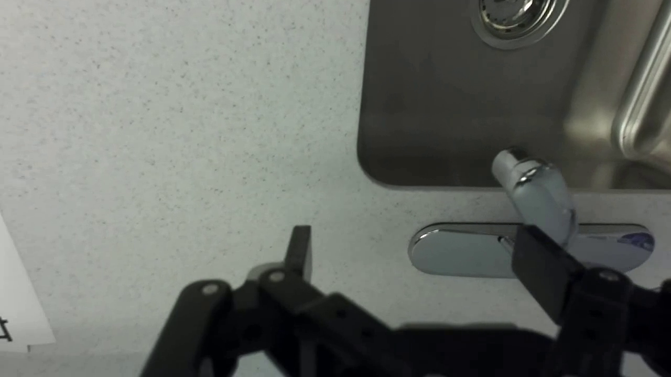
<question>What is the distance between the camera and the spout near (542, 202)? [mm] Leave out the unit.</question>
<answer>189</answer>
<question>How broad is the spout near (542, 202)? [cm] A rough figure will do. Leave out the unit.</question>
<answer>3</answer>
